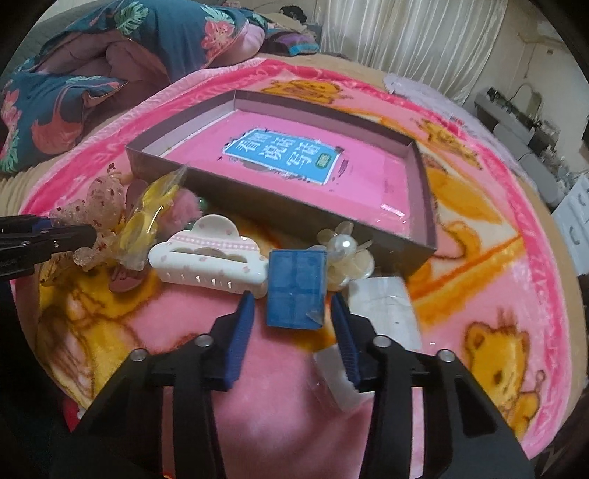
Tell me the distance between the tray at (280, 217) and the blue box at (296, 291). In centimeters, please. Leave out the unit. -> 6.5
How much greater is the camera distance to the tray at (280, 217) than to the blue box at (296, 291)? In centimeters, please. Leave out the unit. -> 4.7
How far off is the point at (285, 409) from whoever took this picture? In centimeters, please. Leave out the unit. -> 9.9
